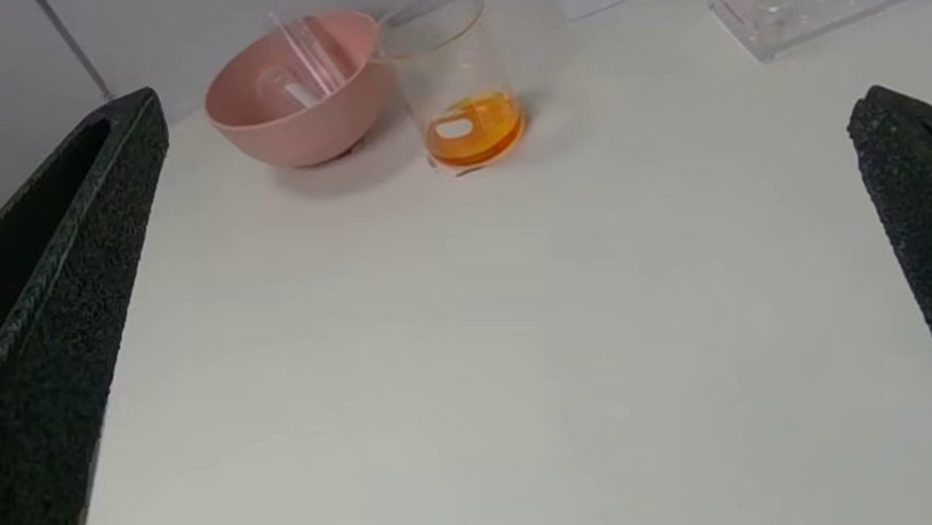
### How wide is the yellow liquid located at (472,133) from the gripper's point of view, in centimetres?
7.1 cm or so.

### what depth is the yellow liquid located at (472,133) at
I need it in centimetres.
I'd say 60.2 cm.

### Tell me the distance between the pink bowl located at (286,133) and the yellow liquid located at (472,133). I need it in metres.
Estimated: 0.136 m.

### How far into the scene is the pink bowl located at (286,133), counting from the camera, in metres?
0.630 m or so.

